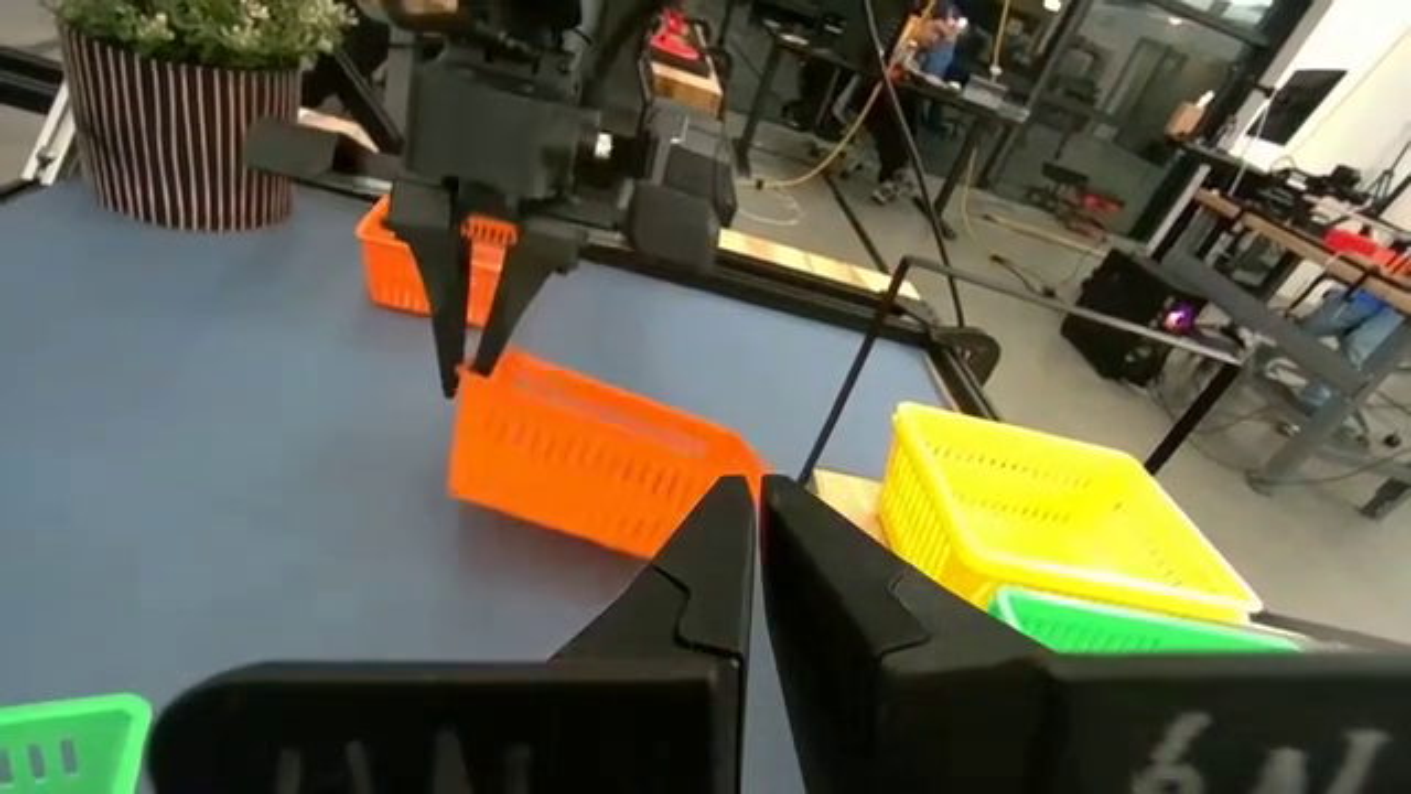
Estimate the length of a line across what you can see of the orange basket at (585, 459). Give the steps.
True span ≈ 7.9 cm
Opposite edges: (576, 534), (624, 390)
Span in the image = √((624 − 576)² + (534 − 390)²) = 152 px
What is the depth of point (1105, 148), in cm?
426.5
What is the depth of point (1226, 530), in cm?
238.2
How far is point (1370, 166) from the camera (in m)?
3.487
